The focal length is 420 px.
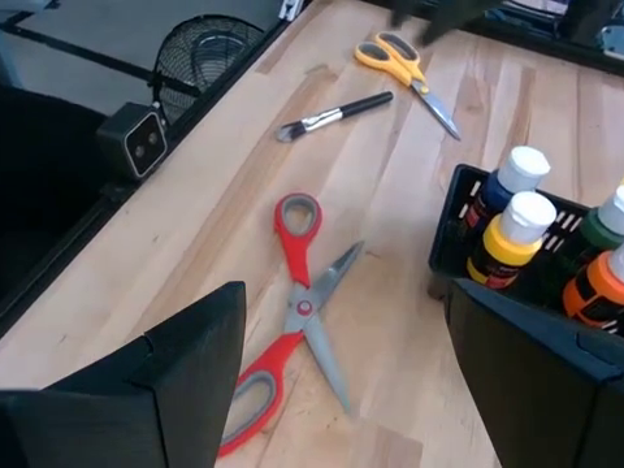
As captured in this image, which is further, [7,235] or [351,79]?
[7,235]

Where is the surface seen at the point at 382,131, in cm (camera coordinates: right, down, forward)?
(7.3, -10.5, 43.4)

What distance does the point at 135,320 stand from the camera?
28.8 centimetres

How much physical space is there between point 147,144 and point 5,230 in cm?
38.8

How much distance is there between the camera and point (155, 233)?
33.1cm

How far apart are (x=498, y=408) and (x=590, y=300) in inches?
8.89

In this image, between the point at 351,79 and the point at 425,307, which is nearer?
the point at 425,307

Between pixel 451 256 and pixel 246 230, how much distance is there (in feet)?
0.541

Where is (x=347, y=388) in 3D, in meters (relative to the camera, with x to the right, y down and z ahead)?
(0.023, 0.100, 0.275)

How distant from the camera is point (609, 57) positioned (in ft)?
1.787

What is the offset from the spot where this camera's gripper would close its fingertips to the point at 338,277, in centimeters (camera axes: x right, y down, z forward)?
(0.9, 1.5, 21.2)

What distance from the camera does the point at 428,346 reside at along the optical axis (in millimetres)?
299

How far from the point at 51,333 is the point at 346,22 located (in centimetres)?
50.1

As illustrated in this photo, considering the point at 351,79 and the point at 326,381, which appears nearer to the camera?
the point at 326,381

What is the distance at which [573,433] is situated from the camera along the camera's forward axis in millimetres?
67

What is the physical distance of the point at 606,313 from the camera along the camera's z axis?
0.269 m

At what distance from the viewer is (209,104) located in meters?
0.432

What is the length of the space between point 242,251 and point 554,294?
234 millimetres

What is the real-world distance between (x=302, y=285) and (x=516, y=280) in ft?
0.569

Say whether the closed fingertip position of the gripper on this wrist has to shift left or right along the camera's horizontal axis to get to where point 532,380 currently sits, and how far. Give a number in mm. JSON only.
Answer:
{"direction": "right", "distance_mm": 29}

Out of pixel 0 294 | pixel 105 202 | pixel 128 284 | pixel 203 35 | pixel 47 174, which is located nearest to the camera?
pixel 128 284

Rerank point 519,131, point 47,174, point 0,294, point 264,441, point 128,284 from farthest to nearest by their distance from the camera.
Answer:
point 47,174 → point 0,294 → point 519,131 → point 128,284 → point 264,441

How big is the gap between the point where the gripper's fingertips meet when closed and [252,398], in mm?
183

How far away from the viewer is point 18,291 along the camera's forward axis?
0.946ft

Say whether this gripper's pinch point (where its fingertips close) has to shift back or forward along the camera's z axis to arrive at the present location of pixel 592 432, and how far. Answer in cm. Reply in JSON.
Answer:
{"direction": "back", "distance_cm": 4.6}

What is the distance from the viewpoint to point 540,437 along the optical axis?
2.97 inches

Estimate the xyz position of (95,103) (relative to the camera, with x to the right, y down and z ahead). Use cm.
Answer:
(-86.7, -52.3, 169.2)
